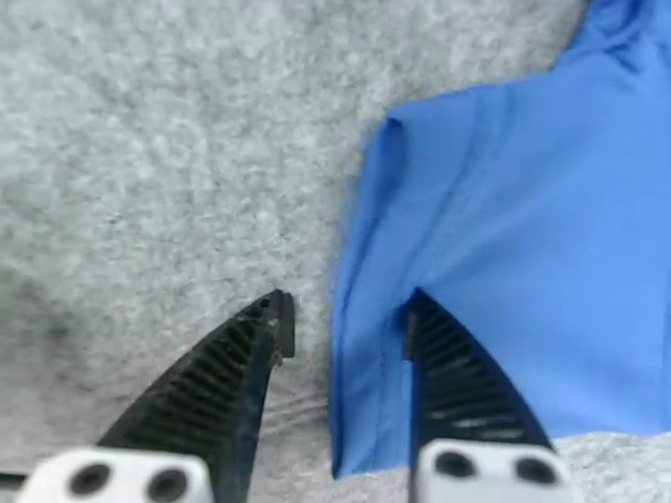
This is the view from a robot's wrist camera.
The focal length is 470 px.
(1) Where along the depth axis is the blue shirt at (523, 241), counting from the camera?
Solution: 115 millimetres
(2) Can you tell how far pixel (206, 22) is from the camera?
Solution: 81 millimetres
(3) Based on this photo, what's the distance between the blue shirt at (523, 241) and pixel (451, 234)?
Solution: 19 millimetres
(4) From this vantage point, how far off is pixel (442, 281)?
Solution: 117 millimetres
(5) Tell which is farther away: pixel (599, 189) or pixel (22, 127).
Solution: pixel (599, 189)
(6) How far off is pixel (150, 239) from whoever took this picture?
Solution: 99 millimetres
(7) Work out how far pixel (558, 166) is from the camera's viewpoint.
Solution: 107 millimetres
